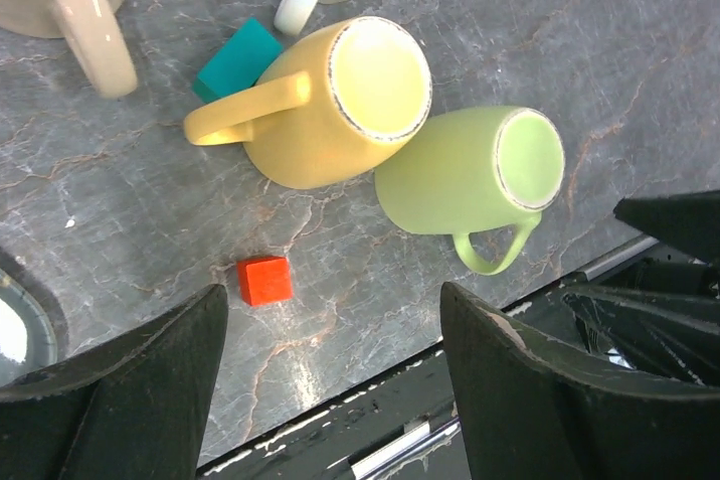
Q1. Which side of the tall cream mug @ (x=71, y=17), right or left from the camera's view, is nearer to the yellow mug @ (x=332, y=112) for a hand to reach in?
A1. right

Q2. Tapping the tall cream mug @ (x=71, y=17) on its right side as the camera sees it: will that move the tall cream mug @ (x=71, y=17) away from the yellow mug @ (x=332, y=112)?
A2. yes

